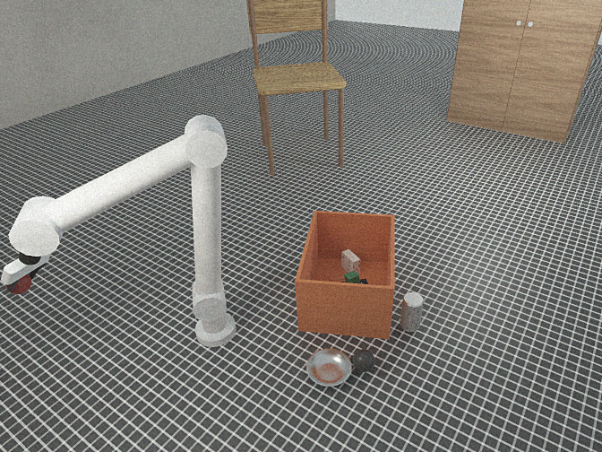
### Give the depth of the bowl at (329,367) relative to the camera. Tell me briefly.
Roughly 4.4 feet from the viewpoint.

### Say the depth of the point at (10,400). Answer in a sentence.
The camera is 4.3 feet from the point at (10,400).

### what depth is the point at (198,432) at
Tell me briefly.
3.9 feet from the camera.

